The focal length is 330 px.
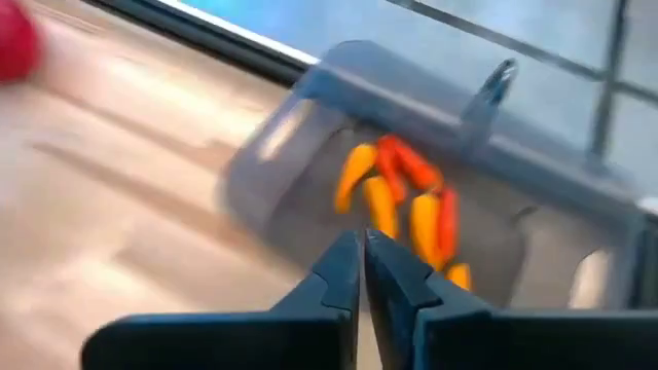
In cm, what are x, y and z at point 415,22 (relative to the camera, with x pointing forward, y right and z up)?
(158.4, 38.6, 78.6)

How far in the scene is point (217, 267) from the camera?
227mm

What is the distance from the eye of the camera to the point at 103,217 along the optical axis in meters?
0.235

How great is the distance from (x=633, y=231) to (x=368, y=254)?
0.786ft

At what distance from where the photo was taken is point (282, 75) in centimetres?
28.5

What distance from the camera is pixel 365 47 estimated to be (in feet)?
0.683

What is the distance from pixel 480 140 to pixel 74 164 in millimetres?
305

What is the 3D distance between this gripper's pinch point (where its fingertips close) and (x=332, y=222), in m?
0.137

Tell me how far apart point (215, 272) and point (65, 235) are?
108mm

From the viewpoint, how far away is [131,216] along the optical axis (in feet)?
0.777

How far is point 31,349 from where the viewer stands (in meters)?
0.200

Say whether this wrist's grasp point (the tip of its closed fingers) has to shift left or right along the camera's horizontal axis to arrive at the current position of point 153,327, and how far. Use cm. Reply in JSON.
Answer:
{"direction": "left", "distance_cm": 2.9}

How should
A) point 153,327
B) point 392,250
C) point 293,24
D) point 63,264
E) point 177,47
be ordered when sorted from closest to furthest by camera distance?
1. point 153,327
2. point 392,250
3. point 63,264
4. point 177,47
5. point 293,24

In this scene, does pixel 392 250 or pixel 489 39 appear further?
pixel 489 39

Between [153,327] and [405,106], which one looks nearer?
[153,327]

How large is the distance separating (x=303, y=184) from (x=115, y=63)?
204mm

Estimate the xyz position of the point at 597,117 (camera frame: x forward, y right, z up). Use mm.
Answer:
(1431, 1140, 299)

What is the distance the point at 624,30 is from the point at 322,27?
60.73 inches

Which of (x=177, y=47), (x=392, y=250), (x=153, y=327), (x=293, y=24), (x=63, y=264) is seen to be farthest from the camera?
(x=293, y=24)

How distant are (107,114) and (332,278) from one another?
0.928 feet

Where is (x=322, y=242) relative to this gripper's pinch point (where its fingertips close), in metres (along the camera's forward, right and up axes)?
(0.130, -0.020, -0.021)

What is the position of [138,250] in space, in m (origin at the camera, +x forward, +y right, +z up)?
(0.228, -0.136, -0.044)

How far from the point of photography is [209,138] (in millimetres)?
267

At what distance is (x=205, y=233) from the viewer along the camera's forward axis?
0.236 meters

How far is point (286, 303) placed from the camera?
61 millimetres

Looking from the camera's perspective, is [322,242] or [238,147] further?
[238,147]

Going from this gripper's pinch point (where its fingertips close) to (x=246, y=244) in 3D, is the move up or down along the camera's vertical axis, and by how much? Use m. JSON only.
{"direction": "down", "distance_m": 0.022}
